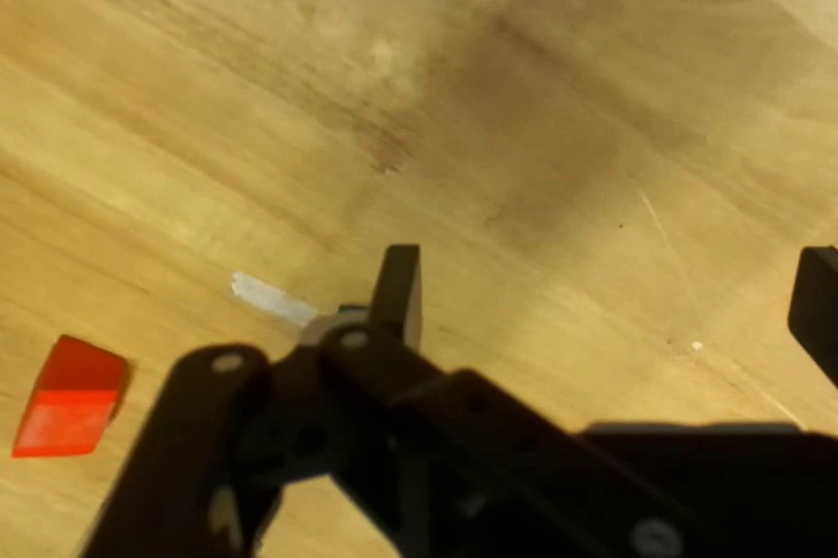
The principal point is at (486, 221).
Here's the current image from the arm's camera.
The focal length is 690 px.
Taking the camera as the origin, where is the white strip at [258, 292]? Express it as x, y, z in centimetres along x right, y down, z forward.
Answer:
(-10.4, 3.3, 31.6)
